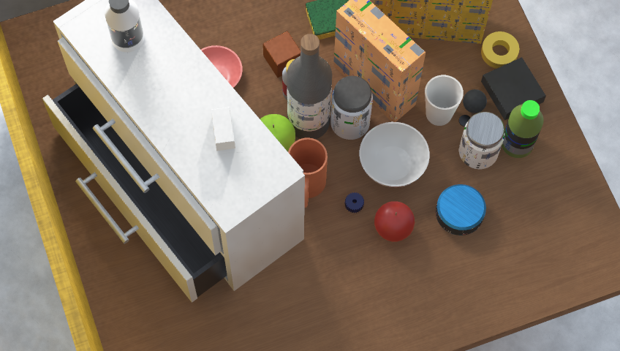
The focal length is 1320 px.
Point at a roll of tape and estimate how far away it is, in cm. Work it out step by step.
Pixel: (500, 40)
Edge pixels: (482, 56), (516, 40)
Span in the image = √((516 - 482)² + (56 - 40)²) = 38 px
True span ≈ 7.2 cm
Distance from the camera = focal length · true span / span in the image = 1320 · 7.2 / 38 = 250.1 cm
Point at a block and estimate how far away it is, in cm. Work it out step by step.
Pixel: (223, 129)
Edge pixels: (220, 108), (226, 149)
Span in the image = √((226 - 220)² + (149 - 108)²) = 41 px
True span ≈ 6.5 cm
Distance from the camera = focal length · true span / span in the image = 1320 · 6.5 / 41 = 209.3 cm
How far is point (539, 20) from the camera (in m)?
3.154
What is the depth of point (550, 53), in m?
3.120
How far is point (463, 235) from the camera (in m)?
2.305
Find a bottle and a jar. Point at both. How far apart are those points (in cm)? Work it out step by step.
Bottle: pixel (523, 129), depth ≈ 226.2 cm
Jar: pixel (482, 140), depth ≈ 226.1 cm
Offset in the image plane ≈ 7.3 cm
Depth offset = 226.2 - 226.1 = 0.1 cm
Straight-line distance = √(offset in the image plane² + depth offset²) = √(7.3² + 0.1²) = 7.3 cm
